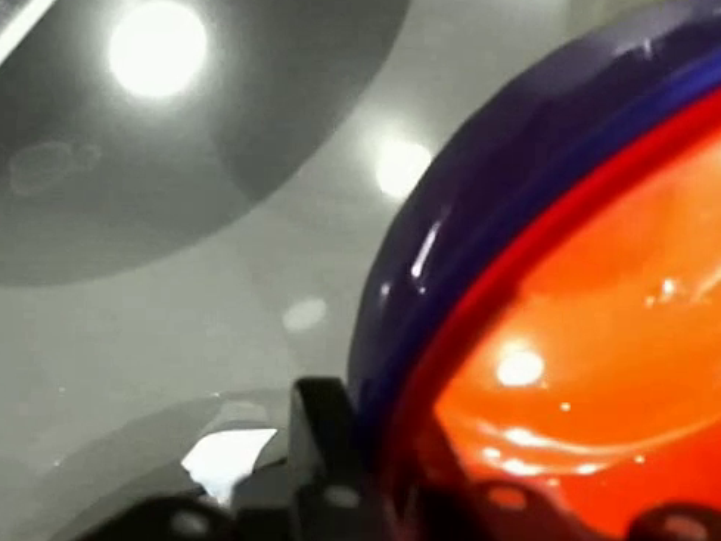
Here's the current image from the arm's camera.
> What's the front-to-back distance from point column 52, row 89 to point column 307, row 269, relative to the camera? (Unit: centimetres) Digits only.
9.0
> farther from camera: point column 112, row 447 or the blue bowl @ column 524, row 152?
point column 112, row 447
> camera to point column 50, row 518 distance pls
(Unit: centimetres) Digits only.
38.4
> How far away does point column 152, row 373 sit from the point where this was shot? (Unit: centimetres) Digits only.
35.0
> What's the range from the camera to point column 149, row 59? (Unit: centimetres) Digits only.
26.4
